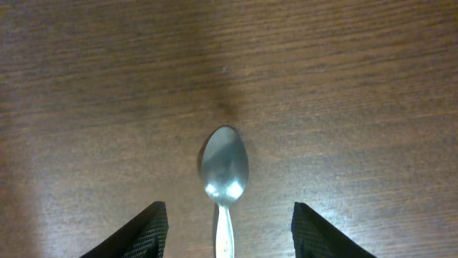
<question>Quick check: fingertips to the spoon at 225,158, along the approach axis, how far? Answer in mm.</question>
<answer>around 45 mm</answer>
